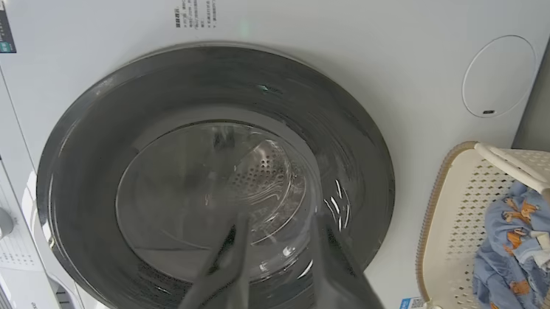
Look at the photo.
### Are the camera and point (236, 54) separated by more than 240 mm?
yep

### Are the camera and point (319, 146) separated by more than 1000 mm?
nope

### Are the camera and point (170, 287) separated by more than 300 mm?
yep

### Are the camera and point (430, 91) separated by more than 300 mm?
yep

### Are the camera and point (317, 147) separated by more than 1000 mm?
nope

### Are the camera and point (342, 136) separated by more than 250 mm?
yep

